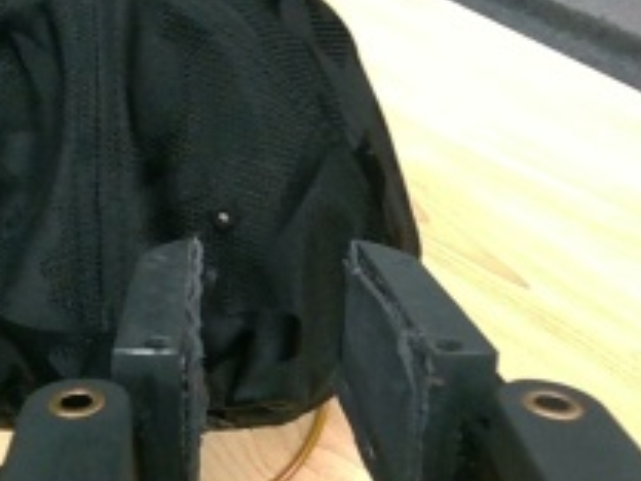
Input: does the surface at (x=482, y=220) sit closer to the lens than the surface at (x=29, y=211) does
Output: No.
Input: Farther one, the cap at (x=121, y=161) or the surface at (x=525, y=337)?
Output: The surface at (x=525, y=337).
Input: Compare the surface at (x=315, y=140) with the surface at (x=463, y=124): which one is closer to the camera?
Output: The surface at (x=315, y=140).
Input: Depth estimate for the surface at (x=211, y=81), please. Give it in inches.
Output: Approx. 6.5 inches.
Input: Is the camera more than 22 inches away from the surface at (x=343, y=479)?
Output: No.
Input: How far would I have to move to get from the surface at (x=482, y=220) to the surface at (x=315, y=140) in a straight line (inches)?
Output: Approx. 11.5 inches.
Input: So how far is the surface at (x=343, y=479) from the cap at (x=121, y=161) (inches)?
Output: Approx. 9.9 inches.
